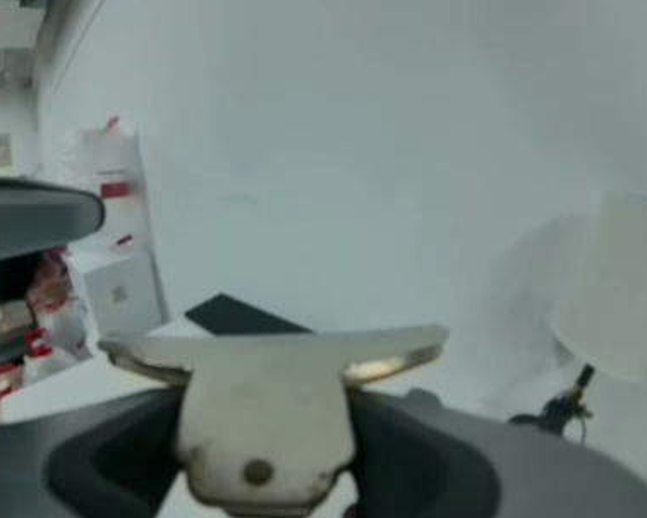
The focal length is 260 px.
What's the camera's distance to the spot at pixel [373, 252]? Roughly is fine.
0.46 metres.
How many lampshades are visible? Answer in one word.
One
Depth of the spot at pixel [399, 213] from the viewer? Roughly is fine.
0.42 metres.
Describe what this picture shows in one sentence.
A T-shaped metal part sits in the foreground between dark gripper parts, with a white wall, a lamp on the right, and boxes, bags and bottles on the left behind it.
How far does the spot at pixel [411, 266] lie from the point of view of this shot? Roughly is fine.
0.44 metres.
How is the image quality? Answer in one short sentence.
The image is somewhat blurry and soft.
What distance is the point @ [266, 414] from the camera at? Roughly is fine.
0.08 metres.
